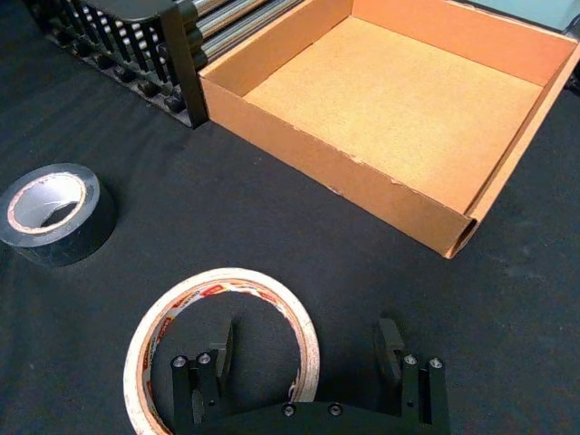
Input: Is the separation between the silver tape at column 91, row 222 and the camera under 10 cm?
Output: No
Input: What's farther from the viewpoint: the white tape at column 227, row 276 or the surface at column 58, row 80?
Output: The surface at column 58, row 80
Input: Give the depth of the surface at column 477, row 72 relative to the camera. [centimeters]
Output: 30.0 cm
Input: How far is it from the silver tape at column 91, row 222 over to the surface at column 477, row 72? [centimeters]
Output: 31.5 cm
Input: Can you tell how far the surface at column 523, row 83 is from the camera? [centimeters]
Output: 29.1 cm
